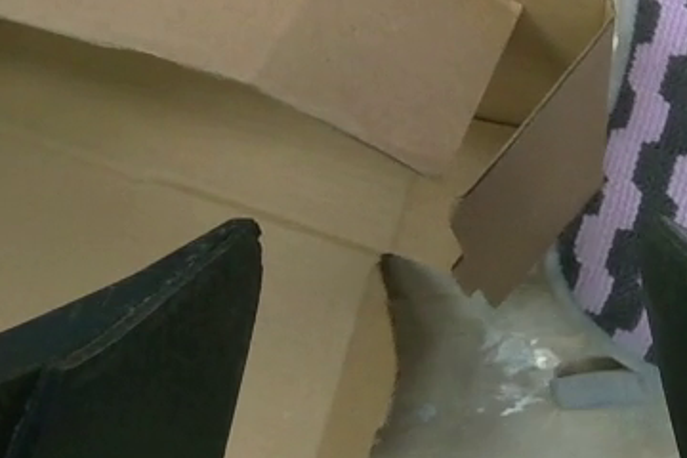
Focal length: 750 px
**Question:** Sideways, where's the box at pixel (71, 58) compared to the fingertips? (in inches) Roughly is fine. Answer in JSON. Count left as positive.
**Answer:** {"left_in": 5}

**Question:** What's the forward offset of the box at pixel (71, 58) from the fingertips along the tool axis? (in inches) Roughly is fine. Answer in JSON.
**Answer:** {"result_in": 4}

